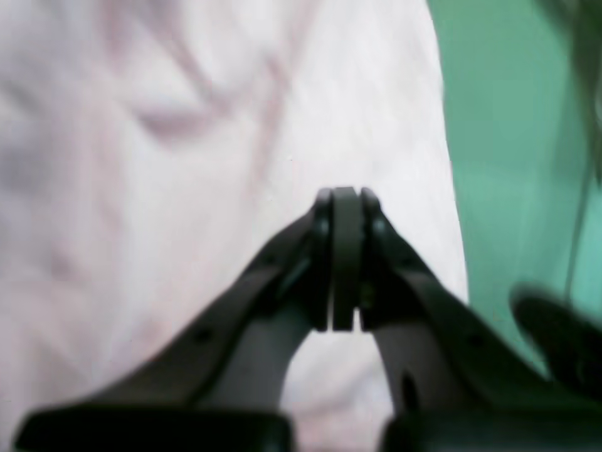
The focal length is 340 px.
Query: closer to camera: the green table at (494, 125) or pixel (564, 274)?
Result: The green table at (494, 125).
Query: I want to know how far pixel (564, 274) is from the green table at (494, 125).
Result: 23.9cm.
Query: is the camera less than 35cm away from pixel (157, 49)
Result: Yep.
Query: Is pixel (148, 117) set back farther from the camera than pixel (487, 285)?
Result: Nope.
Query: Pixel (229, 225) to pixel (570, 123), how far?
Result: 52.0cm.
